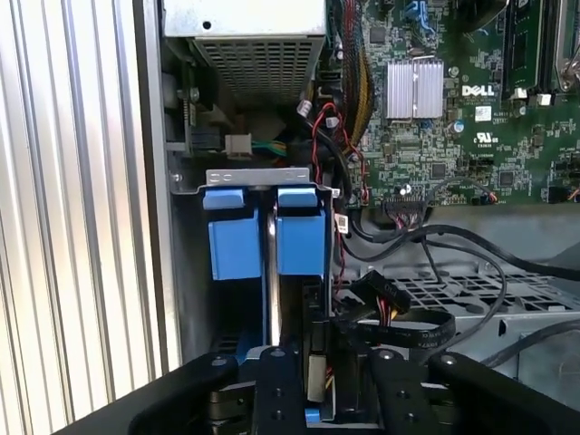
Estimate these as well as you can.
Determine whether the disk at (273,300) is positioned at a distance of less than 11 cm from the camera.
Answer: No.
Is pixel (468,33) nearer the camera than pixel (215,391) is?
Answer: No.
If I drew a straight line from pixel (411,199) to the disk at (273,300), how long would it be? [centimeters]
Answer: 17.5 cm.
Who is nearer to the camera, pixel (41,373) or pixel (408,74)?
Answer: Pixel (408,74).
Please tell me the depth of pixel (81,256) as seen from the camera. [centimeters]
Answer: 30.9 cm.
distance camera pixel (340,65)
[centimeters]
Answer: 26.9 cm.
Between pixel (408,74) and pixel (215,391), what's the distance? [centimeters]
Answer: 26.8 cm.
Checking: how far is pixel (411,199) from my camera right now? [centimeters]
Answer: 29.5 cm.
